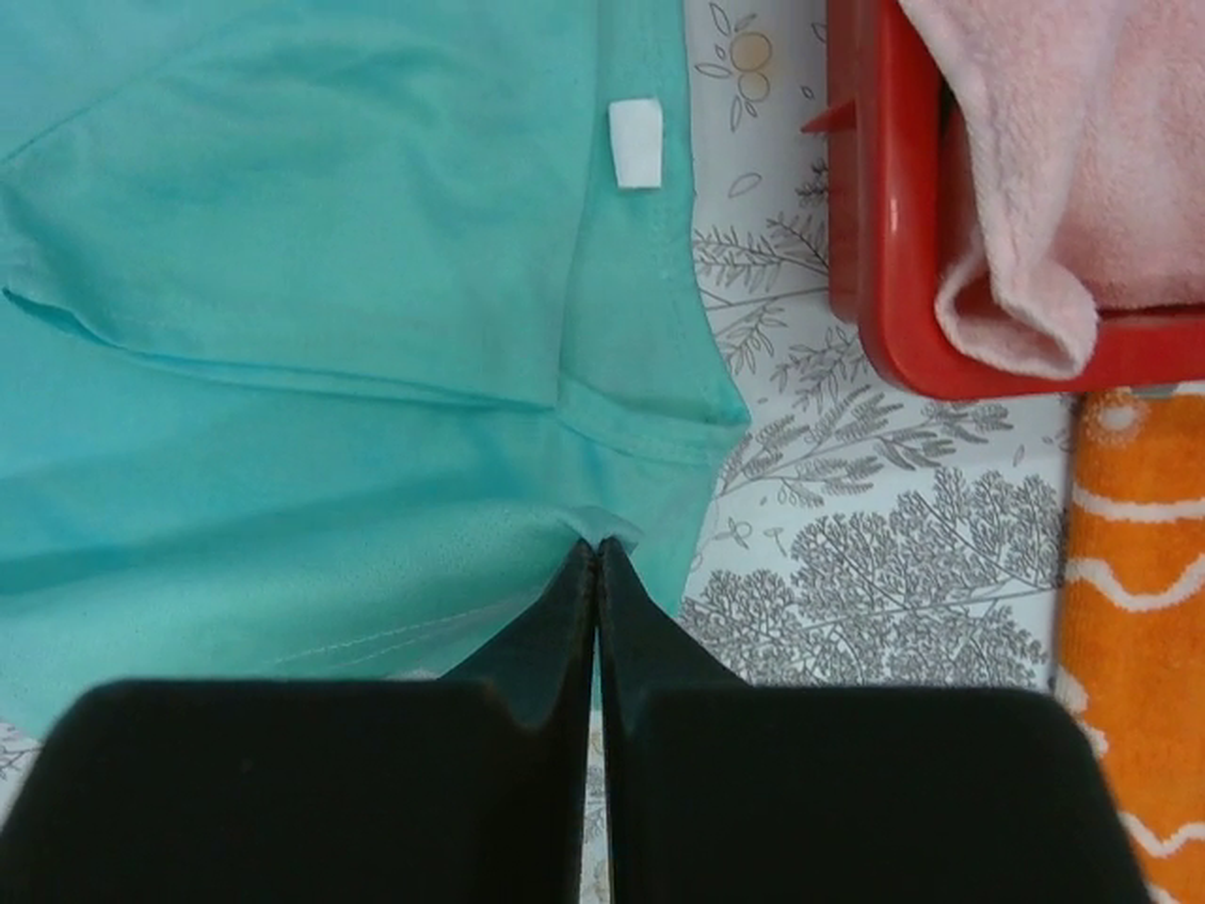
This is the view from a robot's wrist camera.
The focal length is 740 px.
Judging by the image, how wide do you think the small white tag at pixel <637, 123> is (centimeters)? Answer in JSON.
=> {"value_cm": 1.5}
